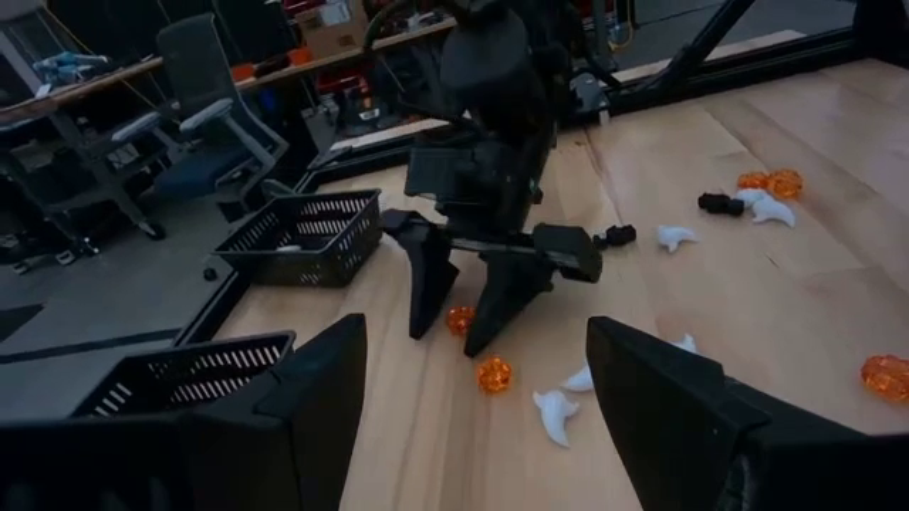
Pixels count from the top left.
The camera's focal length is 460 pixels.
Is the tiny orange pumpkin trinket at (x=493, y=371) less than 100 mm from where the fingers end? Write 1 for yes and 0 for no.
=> 0
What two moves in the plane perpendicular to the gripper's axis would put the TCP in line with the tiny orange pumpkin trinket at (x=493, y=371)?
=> 13 mm to the right / 115 mm down
